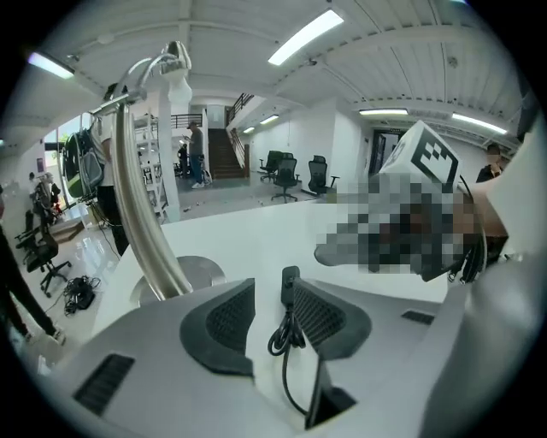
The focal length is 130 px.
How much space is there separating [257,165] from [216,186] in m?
2.48

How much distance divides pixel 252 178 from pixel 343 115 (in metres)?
3.38

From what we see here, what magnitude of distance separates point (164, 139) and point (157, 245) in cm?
307.3

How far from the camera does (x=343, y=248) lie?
129 millimetres

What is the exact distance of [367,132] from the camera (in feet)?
10.84

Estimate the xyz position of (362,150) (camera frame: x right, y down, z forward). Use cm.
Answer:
(292.3, -224.9, 350.7)

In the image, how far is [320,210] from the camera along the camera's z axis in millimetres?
524

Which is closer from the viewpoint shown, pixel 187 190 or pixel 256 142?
pixel 187 190

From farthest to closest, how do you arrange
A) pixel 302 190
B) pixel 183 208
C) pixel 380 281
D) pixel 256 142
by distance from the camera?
pixel 256 142 > pixel 302 190 > pixel 183 208 > pixel 380 281

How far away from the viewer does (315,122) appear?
2.94 meters

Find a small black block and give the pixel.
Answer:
(291,285)

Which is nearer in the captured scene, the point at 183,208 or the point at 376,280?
the point at 376,280

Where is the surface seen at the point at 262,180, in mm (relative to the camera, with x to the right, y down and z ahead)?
(-384, -1191, 4057)

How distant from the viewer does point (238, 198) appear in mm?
3085

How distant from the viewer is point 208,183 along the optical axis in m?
3.36

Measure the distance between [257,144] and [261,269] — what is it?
241.67 inches

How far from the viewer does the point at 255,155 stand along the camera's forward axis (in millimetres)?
5579

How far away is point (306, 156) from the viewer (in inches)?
138.19
